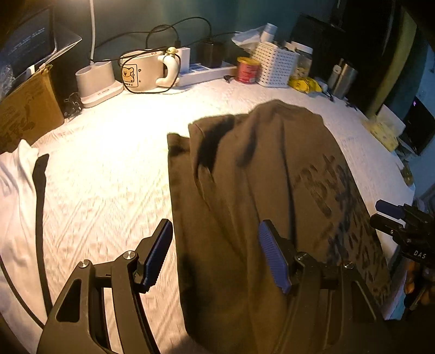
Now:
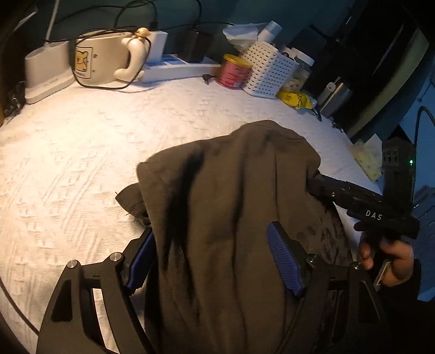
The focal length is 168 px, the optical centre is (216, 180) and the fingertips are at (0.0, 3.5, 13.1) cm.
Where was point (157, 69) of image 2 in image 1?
[188, 76]
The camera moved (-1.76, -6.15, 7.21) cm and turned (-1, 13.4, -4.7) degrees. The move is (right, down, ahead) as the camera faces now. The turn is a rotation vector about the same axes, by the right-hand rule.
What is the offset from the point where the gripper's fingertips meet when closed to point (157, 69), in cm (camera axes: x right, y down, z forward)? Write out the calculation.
Match in image 1: (188, 76)
Lens distortion: too large to triangulate
Depth by eye ≈ 21.5 cm
Right of the camera ≈ -9.6 cm
Down from the camera ≈ -18.0 cm
From the fingertips = (right, down, depth) − fingertips = (-9.6, -18.0, 21.5) − (0.0, 3.5, 13.1) = (-9.6, -21.5, 8.4) cm
Between the fingers? no
